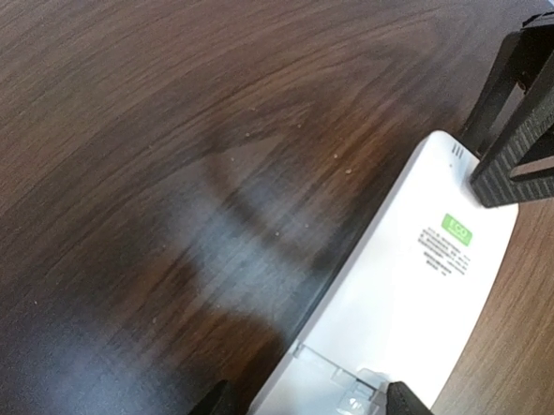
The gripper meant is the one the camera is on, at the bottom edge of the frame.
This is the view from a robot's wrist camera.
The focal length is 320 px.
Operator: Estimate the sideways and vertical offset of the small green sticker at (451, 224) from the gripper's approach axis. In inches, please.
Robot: right by 2.1 inches, then up by 1.8 inches
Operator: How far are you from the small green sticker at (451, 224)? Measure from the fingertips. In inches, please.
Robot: 3.1 inches
